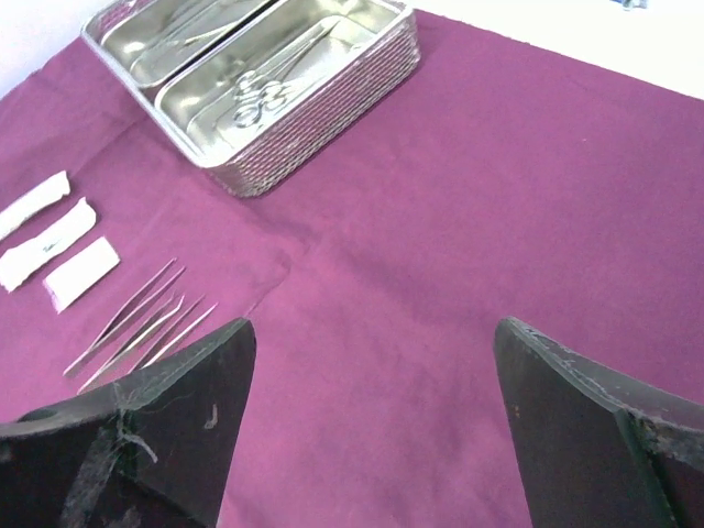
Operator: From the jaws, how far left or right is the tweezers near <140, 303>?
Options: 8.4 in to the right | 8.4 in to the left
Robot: 8.4 in to the left
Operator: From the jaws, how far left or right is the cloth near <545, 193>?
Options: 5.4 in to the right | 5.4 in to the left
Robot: 5.4 in to the right
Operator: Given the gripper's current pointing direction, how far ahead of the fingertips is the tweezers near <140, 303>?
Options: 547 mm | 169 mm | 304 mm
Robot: 169 mm
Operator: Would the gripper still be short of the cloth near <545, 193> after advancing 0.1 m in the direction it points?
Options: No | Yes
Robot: Yes
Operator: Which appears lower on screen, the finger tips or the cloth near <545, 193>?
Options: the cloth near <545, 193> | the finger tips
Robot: the finger tips
